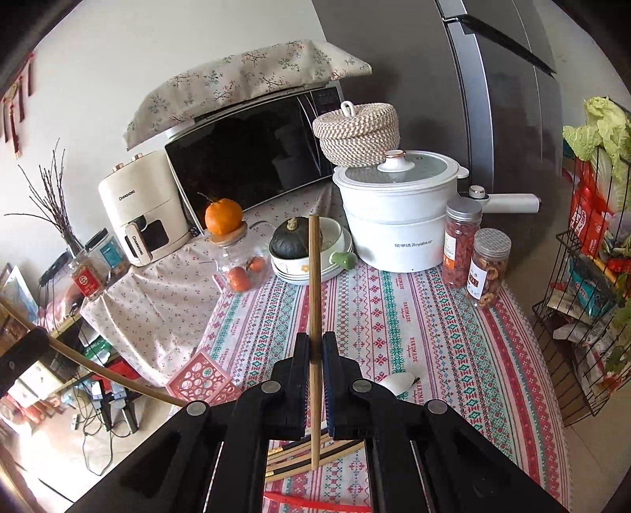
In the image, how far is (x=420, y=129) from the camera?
0.520m

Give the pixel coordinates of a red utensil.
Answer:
[312,505]

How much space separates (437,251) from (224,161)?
0.486m

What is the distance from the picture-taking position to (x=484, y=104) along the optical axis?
0.313 m

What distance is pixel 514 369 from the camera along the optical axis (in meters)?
0.229

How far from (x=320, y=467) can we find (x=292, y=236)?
37.1cm

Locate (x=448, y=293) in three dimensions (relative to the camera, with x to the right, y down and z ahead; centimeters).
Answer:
(22.1, 2.7, 36.7)

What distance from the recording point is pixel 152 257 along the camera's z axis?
20.59 inches

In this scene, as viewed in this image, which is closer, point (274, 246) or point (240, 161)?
point (274, 246)

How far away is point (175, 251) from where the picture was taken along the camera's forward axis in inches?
23.34

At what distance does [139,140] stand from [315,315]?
1.652ft

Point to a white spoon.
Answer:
(398, 383)

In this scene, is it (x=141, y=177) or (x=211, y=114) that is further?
(x=141, y=177)

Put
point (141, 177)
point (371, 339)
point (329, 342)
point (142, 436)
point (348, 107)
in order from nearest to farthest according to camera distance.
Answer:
point (329, 342) < point (371, 339) < point (348, 107) < point (141, 177) < point (142, 436)

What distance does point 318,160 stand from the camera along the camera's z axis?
0.576 m

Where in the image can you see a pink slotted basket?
[203,381]

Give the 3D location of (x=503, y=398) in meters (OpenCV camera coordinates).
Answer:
(0.234, 0.151, 0.209)

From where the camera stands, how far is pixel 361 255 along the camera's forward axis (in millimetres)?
461

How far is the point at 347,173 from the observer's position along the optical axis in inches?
16.00

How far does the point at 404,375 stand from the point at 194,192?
1.816 feet
